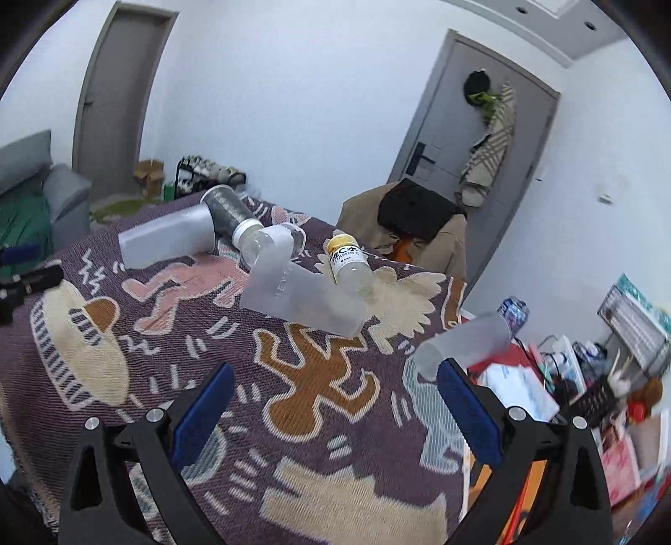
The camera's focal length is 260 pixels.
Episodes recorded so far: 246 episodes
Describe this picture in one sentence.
Two dark gripper fingers with blue pads reach over a patterned cloth where several cups and bottles lie on their sides, in a white-walled room with grey doors and a cluttered area on the right.

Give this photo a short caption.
Tipped-over containers on a patterned cloth

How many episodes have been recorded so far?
246 episodes

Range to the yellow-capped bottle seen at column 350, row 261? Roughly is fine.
42 centimeters.

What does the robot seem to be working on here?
Picking up or sorting cups and bottles

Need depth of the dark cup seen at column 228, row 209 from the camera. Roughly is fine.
I'd say 42 centimeters.

